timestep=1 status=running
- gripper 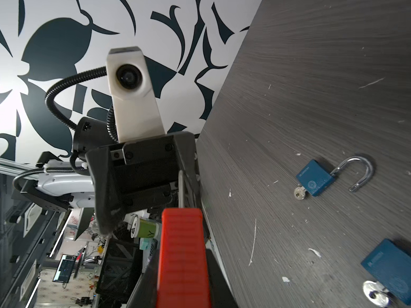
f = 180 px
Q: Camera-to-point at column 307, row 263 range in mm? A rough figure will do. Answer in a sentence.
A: The camera sees the point at column 307, row 263 at a depth of 255 mm.
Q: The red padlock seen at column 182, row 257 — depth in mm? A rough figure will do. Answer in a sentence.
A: From the viewpoint of this photo, the red padlock seen at column 182, row 257 is 71 mm away.
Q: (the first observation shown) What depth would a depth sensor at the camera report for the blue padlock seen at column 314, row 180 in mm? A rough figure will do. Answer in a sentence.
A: The blue padlock seen at column 314, row 180 has a depth from the camera of 265 mm.
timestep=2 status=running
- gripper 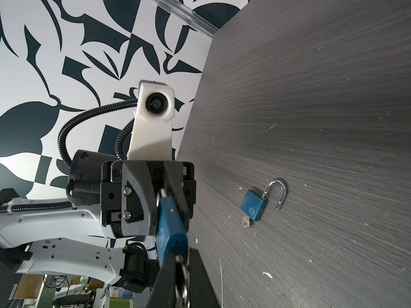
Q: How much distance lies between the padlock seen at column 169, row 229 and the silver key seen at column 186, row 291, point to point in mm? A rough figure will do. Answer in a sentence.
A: A string stretched from the padlock seen at column 169, row 229 to the silver key seen at column 186, row 291 would measure 28 mm.
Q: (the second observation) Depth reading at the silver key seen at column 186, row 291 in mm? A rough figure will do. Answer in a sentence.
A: From the lens, the silver key seen at column 186, row 291 is about 73 mm away.
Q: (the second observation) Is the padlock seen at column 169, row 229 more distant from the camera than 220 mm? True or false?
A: False
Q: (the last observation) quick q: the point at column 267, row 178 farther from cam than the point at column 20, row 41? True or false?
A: False
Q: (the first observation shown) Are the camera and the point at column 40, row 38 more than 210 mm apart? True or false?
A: True
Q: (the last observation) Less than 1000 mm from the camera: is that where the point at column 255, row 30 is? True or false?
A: True
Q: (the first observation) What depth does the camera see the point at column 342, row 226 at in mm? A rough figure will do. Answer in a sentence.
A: The estimated depth of the point at column 342, row 226 from the camera is 236 mm.
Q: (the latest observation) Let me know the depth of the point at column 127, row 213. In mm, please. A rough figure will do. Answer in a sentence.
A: From where the picture was taken, the point at column 127, row 213 is about 154 mm away.
